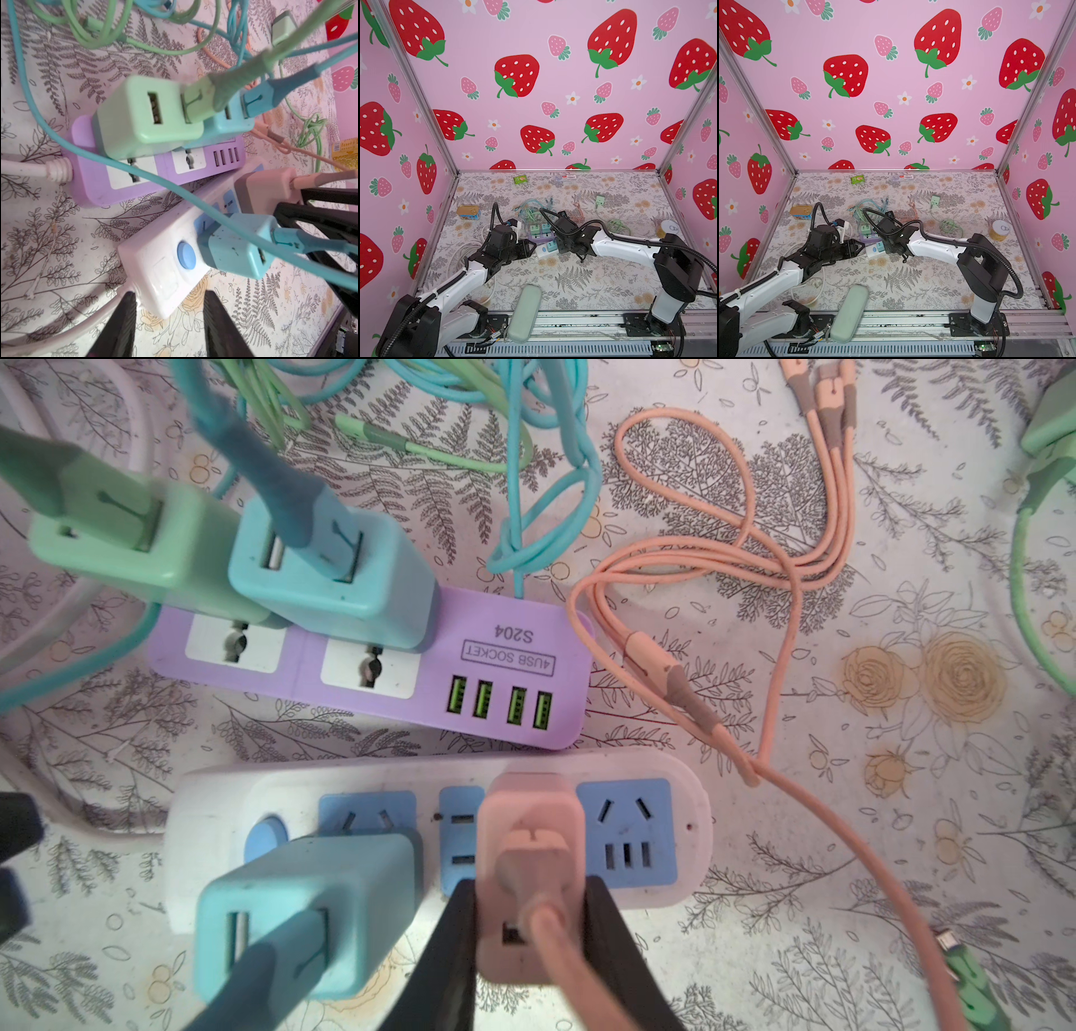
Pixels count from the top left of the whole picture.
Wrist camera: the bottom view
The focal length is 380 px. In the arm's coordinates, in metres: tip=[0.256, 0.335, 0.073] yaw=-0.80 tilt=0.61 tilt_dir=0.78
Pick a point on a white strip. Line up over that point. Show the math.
White strip: pixel (221, 789)
Going straight down, the gripper lands at: (527, 901)
Gap right in the image ≈ -0.108 m
Gap up in the image ≈ 0.022 m
Image right, in the arm's axes = (cos(yaw), sin(yaw)) = (cos(-0.80), sin(-0.80)) = (0.697, -0.717)
Image up, in the arm's axes = (-sin(yaw), cos(yaw)) = (0.717, 0.697)
Move = gap right × image right + gap up × image up = -0.108 × (0.697, -0.717) + 0.022 × (0.717, 0.697) = (-0.060, 0.093) m
Target = tip + move = (0.256, 0.335) + (-0.060, 0.093) = (0.196, 0.428) m
Distance to move = √((-0.060)² + 0.093²) = 0.111 m
Lined up already (within 0.02 m)? 0.111 ≥ 0.02, so no
